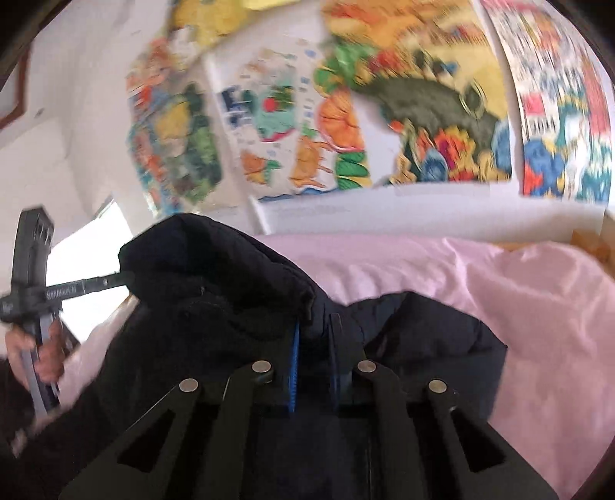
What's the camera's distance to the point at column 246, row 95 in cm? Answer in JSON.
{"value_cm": 37.3}
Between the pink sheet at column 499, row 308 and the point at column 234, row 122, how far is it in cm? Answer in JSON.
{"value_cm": 55.9}
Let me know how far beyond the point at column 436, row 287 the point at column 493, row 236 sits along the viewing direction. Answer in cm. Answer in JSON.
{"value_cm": 6.1}
